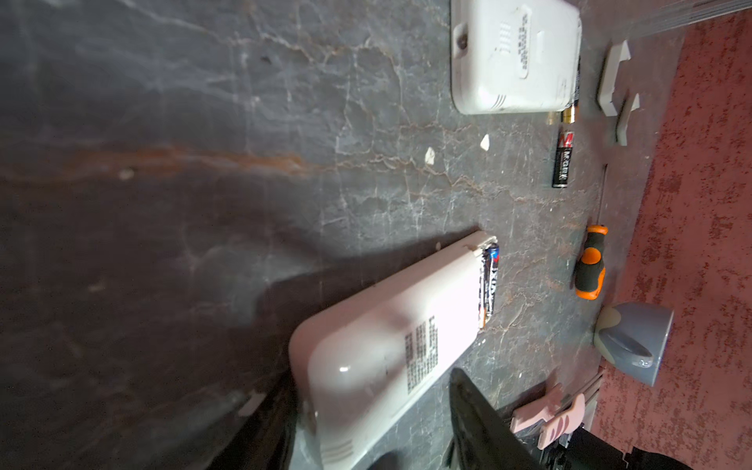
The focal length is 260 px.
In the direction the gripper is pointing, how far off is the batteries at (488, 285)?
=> 0.056m
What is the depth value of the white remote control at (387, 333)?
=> 0.093m
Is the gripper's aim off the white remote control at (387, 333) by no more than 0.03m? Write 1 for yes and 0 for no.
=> 1
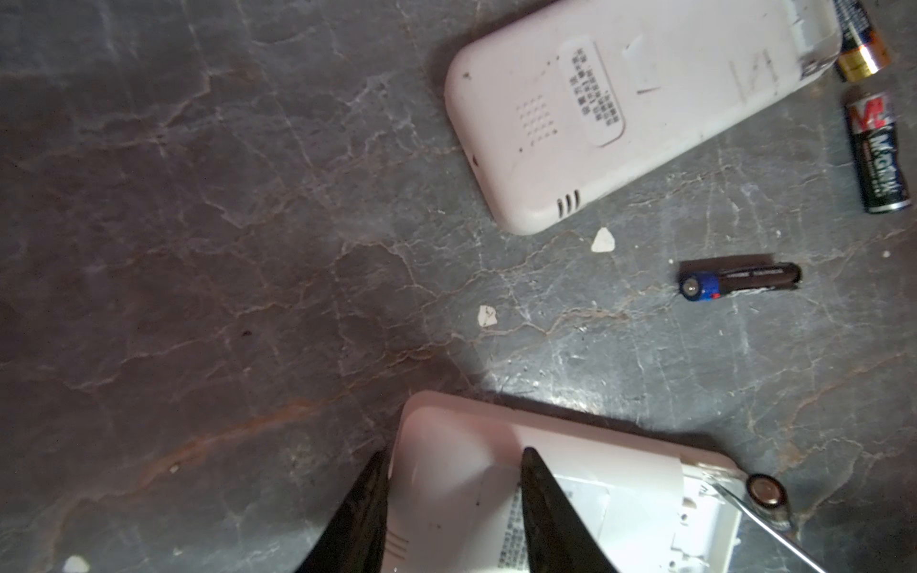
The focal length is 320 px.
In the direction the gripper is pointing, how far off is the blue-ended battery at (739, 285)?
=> 0.037m
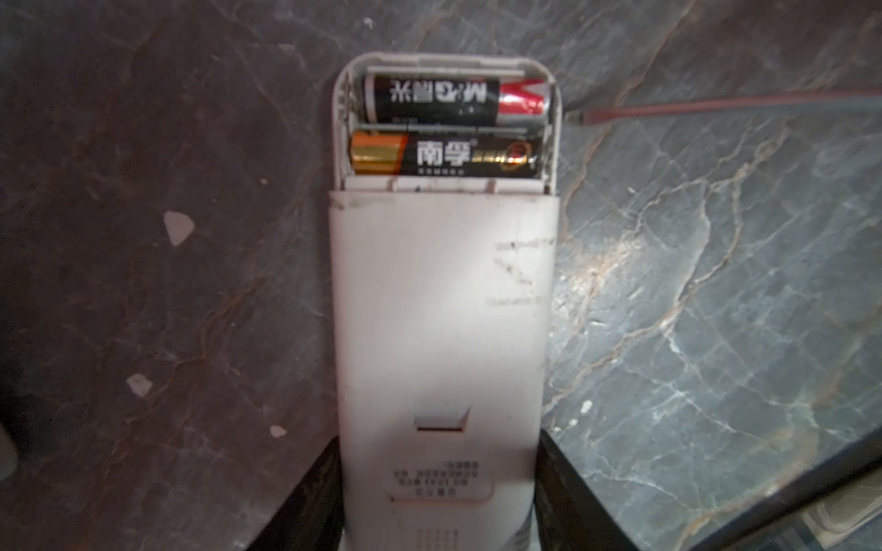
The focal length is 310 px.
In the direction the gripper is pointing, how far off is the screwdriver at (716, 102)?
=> 0.028m
